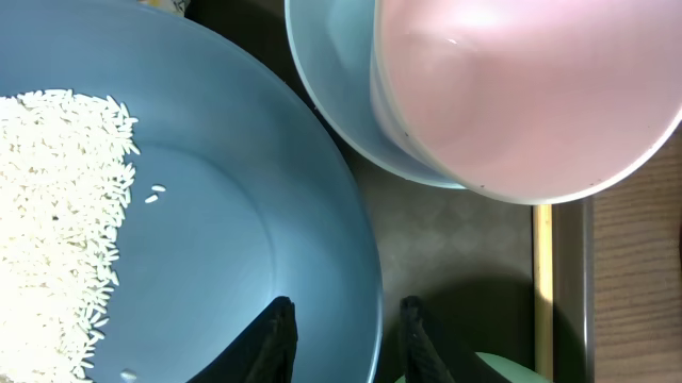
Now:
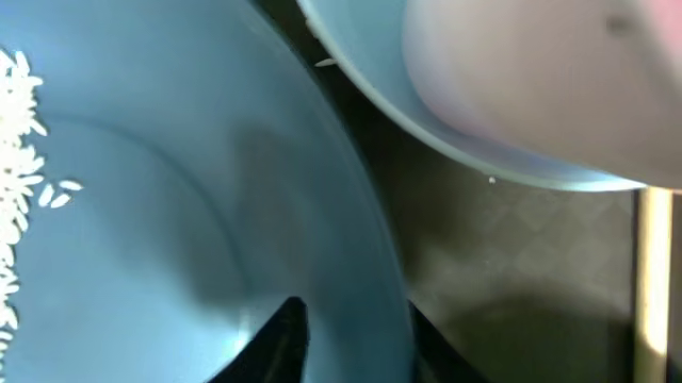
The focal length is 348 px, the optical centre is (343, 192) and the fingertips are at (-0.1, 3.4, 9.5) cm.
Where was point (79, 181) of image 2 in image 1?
[163, 186]
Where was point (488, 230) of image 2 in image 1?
[432, 218]
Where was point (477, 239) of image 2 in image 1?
[425, 226]
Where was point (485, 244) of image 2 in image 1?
[430, 228]
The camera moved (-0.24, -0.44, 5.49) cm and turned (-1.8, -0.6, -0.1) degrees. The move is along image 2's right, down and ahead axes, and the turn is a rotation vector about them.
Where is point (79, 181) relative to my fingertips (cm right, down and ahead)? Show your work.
Same point in image 1: (163, 186)
Lens distortion: small
With the camera's turn undone = (163, 186) rotated by (1.8, 0.6, 0.1) degrees = (167, 175)
Shift in x = 167 - 79 = 88 px
Pixels from centre = 167 - 343 = -176 px
Depth = (focal length · move right - pixels from centre · move ahead) / shift = (348 · (-0.24) - (-176) · 5.49) / 88 = (-83.52 - (-966.24)) / 88 = 882.72 / 88 = 10.0 cm
Right of the camera = (x - centre x) · depth / focal length = (79 - 343) · 10.0 / 348 = -7.6 cm
Down from the camera = (y - centre y) · depth / focal length = (181 - 192) · 10.0 / 348 = -0.3 cm
From the fingertips = (right, down, depth) - fingertips = (-7.6, -0.3, 10.0) - (-0.1, 3.4, 9.5) = (-7.5, -3.7, 0.5) cm
Would the fingertips close on that exact spot? no
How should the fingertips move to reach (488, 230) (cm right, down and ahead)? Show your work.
Same point in image 1: (432, 218)
Lens distortion: small
With the camera's turn undone = (432, 218) rotated by (1.8, 0.6, 0.1) degrees = (436, 207)
Shift in x = 436 - 488 = -52 px
Pixels from centre = 436 - 343 = 93 px
Depth = (focal length · move right - pixels from centre · move ahead) / shift = (348 · (-0.24) - 93 · 5.49) / (-52) = (-83.52 - 510.57) / (-52) = -594.09 / (-52) = 11.4 cm
Right of the camera = (x - centre x) · depth / focal length = (488 - 343) · 11.4 / 348 = 4.8 cm
Down from the camera = (y - centre y) · depth / focal length = (230 - 192) · 11.4 / 348 = 1.2 cm
From the fingertips = (right, down, depth) - fingertips = (4.8, 1.2, 11.4) - (-0.1, 3.4, 9.5) = (4.9, -2.2, 1.9) cm
Would the fingertips close on that exact spot? no
